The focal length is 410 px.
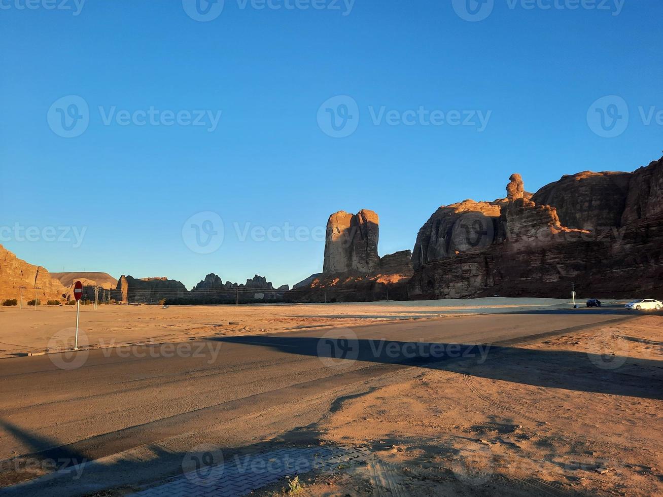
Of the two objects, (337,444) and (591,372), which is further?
(591,372)

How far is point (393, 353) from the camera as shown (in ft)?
39.9

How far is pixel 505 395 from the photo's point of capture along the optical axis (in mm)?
7160

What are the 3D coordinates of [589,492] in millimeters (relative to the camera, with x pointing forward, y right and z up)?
(3322, 2076, -1964)

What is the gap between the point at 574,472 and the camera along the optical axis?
12.2ft

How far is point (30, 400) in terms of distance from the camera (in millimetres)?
6699

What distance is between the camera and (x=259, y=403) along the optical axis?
21.5 feet

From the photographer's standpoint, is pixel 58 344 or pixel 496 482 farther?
pixel 58 344

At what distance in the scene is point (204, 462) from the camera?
4051 mm

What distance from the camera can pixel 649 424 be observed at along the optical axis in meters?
5.46

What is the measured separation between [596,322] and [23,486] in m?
25.1

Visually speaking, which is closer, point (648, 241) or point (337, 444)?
point (337, 444)

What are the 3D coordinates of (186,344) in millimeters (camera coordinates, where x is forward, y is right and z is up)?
(14812, -5194, -3435)

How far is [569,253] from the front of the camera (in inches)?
2491

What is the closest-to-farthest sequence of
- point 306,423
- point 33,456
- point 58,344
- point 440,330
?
point 33,456
point 306,423
point 58,344
point 440,330

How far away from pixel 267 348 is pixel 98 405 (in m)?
7.21

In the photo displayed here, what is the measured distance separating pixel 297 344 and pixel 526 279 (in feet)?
206

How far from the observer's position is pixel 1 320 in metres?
28.9

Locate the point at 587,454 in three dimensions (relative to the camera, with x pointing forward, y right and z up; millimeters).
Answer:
(4289, 2660, -2140)

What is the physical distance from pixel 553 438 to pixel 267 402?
4050mm

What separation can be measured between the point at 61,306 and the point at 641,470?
89422 millimetres

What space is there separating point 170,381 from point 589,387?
26.7 ft

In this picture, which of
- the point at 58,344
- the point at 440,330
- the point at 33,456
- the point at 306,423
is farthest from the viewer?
the point at 440,330
